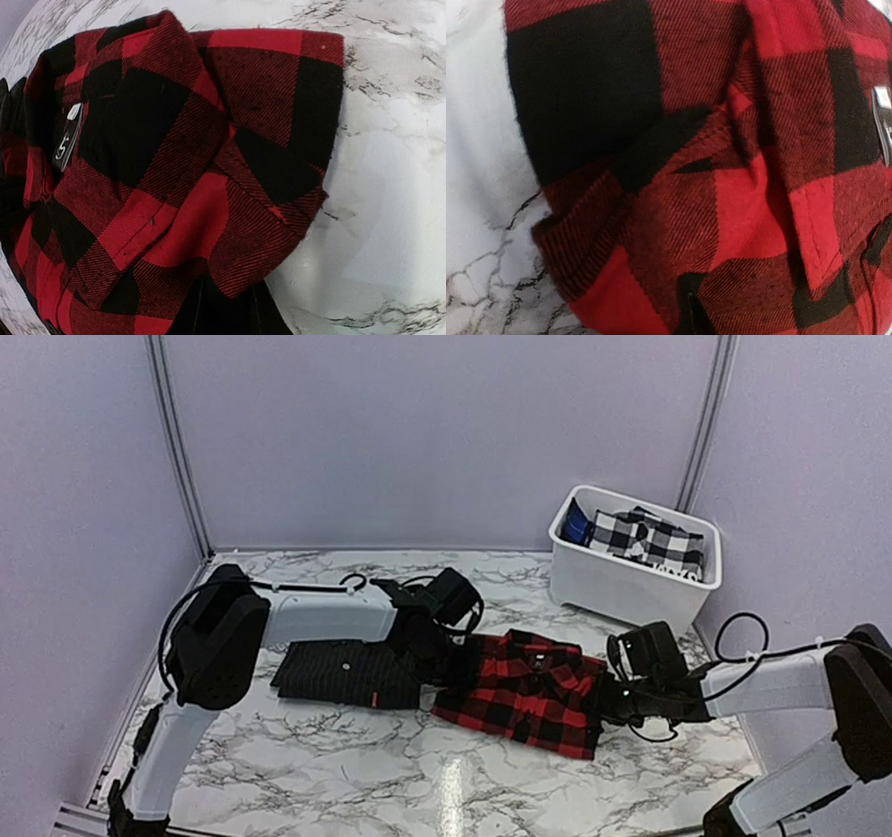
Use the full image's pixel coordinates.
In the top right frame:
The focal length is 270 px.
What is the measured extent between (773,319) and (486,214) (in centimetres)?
10.4

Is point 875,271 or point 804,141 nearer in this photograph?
point 804,141

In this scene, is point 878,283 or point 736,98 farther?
point 878,283

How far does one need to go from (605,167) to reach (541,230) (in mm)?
31

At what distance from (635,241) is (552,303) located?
49 millimetres

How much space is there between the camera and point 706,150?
71 millimetres

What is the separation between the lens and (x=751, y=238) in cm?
7.6

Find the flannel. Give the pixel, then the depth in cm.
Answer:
(724, 169), 7.1 cm

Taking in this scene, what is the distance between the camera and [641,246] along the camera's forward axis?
6.2 centimetres

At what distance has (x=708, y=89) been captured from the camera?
78mm

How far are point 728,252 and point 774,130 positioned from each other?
0.04 metres

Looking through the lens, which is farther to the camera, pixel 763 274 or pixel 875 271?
pixel 875 271

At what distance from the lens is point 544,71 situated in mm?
69

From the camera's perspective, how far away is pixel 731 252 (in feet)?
0.24

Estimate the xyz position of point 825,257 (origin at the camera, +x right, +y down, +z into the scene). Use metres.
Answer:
(0.054, 0.031, 0.079)

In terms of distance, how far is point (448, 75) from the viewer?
0.07 m

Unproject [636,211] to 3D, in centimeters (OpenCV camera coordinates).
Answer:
(-0.8, 1.1, 6.5)

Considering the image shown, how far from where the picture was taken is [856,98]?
0.218 feet
